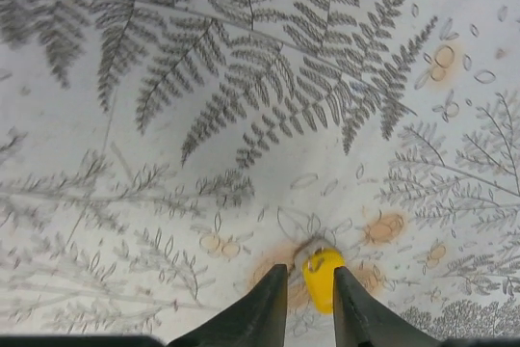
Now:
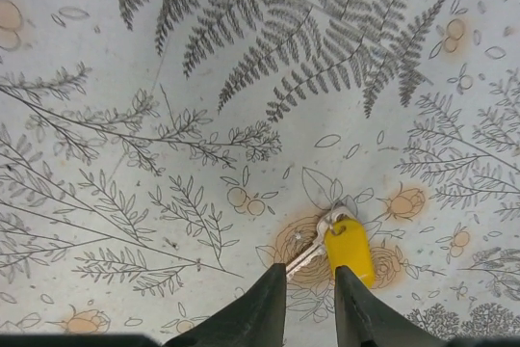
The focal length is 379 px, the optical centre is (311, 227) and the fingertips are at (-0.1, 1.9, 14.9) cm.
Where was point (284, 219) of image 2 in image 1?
[261, 256]
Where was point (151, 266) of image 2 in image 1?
[126, 312]
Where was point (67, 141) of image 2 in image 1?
[12, 211]
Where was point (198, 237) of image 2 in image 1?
[173, 282]
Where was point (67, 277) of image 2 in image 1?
[38, 331]
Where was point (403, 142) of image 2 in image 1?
[384, 173]
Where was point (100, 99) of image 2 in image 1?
[43, 165]
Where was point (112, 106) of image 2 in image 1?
[58, 171]
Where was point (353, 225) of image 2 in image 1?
[331, 254]
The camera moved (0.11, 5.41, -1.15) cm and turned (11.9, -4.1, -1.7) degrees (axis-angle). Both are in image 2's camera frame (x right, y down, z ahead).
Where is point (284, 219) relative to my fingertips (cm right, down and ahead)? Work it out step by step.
Same point in image 1: (261, 256)
Lens distortion: small
Corrected for the turn = (261, 256) rotated by (-11.9, 4.1, 1.7) degrees = (285, 336)
Disparity in y = 336 - 219 = 117 px
Pixels from centre = 336 - 227 = 109 px
Depth = (focal length * move down - pixels from centre * move ahead) / disparity = (379 * 5.41 - 109 * (-1.15)) / 117 = (2050.39 - (-125.35)) / 117 = 2175.74 / 117 = 18.6 cm
Right of the camera = (x - centre x) * depth / focal length = (284 - 311) * 18.6 / 379 = -1.3 cm
Down from the camera = (y - centre y) * depth / focal length = (219 - 227) * 18.6 / 379 = -0.4 cm
Offset = (right, down, depth) - fingertips = (-1.3, -0.4, 18.6) - (-0.1, 1.9, 14.9) = (-1.2, -2.3, 3.7) cm
Would the fingertips close on that exact spot? no
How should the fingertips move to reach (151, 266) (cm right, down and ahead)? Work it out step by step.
Same point in image 1: (126, 312)
Lens distortion: small
Corrected for the turn = (126, 312) rotated by (-11.9, 4.1, 1.7) degrees = (143, 390)
Disparity in y = 390 - 266 = 124 px
Pixels from centre = 390 - 227 = 163 px
Depth = (focal length * move down - pixels from centre * move ahead) / disparity = (379 * 5.41 - 163 * (-1.15)) / 124 = (2050.39 - (-187.45)) / 124 = 2237.84 / 124 = 18.0 cm
Right of the camera = (x - centre x) * depth / focal length = (151 - 311) * 18.0 / 379 = -7.6 cm
Down from the camera = (y - centre y) * depth / focal length = (266 - 227) * 18.0 / 379 = 1.9 cm
Offset = (right, down, depth) - fingertips = (-7.6, 1.9, 18.0) - (-0.1, 1.9, 14.9) = (-7.5, 0.0, 3.1) cm
Would the fingertips close on that exact spot? no
